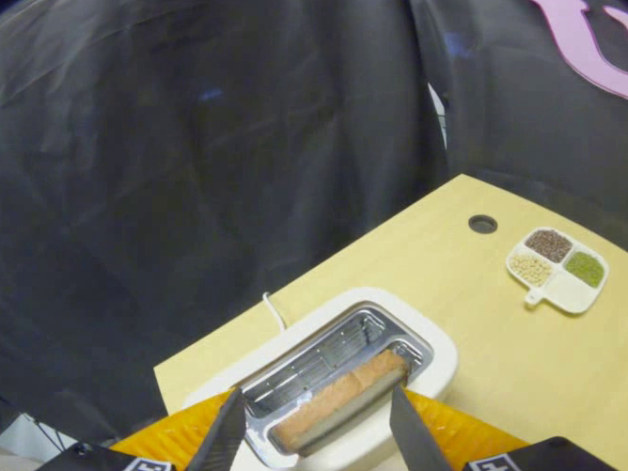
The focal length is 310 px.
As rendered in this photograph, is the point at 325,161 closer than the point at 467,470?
No

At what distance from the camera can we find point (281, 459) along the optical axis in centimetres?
14.0

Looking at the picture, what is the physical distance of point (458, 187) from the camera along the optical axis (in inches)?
24.60

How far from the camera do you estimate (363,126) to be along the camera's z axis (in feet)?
2.31

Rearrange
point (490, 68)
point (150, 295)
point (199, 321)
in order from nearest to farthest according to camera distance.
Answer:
point (490, 68) → point (150, 295) → point (199, 321)

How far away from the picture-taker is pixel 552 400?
22.7 centimetres

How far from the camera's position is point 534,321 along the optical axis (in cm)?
32.3

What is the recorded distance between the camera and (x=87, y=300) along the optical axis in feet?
1.95

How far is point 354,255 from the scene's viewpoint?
528 millimetres

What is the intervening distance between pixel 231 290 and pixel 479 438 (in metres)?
0.75

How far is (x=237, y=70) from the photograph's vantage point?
548 millimetres

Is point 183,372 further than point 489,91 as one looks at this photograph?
No

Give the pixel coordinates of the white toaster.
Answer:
(343, 377)

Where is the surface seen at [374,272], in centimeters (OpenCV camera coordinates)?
(9.6, 6.6, 48.1)

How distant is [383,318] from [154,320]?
2.281 ft

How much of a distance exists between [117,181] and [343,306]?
1.839 feet

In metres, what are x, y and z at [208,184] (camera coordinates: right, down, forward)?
(-0.228, -0.131, 0.636)

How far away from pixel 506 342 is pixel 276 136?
2.041 feet
